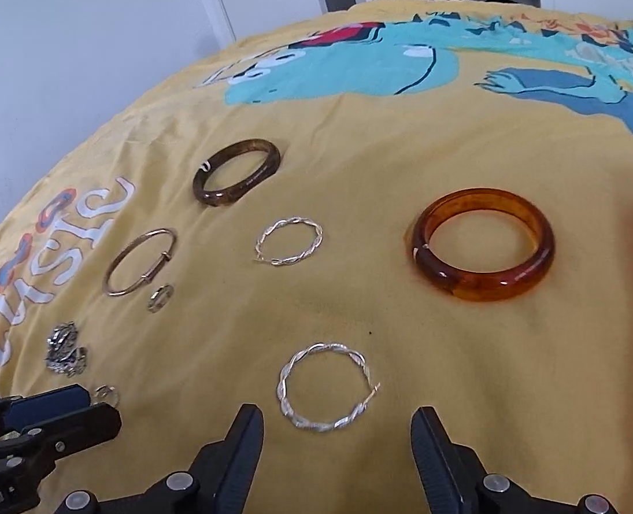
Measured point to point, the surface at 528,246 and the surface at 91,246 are thirty-four centimetres apart.
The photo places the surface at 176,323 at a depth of eighteen centimetres.
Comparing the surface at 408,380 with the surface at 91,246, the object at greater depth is the surface at 91,246.
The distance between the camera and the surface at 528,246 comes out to sixteen centimetres.
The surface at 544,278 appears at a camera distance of fourteen centimetres.
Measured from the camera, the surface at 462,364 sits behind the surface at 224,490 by six centimetres.
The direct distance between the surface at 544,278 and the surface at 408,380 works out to eight centimetres.
